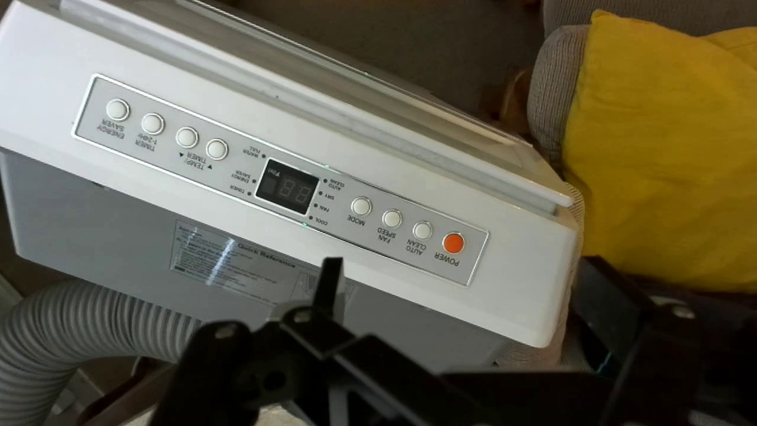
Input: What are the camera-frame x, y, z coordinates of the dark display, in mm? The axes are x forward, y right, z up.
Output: (331, -71, 23)
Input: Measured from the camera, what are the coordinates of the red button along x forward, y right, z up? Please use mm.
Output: (345, 57, -22)
